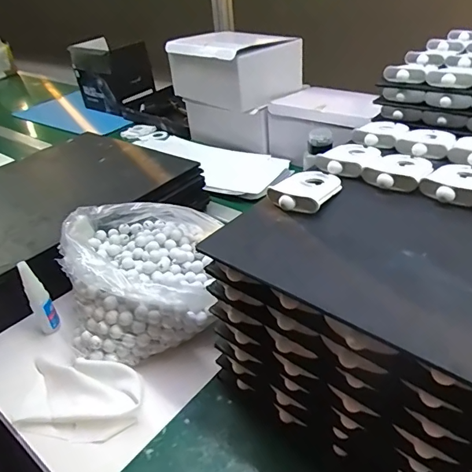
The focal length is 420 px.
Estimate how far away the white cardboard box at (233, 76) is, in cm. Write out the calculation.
Edge pixels: (170, 69), (302, 69)
Physical span ≈ 31.6 cm
Span in the image = 302 - 170 = 132 px
Depth = focal length * physical span / span in the image = 420 * 31.6 / 132 = 100.5 cm
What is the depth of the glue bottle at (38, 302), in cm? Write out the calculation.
Edge pixels: (21, 261), (54, 332)
Physical span ≈ 9.9 cm
Span in the image = sqrt((54 - 21)^2 + (332 - 261)^2) = 78 px
Depth = focal length * physical span / span in the image = 420 * 9.9 / 78 = 53.3 cm
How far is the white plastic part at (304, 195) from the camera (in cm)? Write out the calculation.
Edge pixels: (277, 207), (337, 176)
Physical span ≈ 6.9 cm
Span in the image = sqrt((337 - 277)^2 + (207 - 176)^2) = 68 px
Depth = focal length * physical span / span in the image = 420 * 6.9 / 68 = 42.6 cm
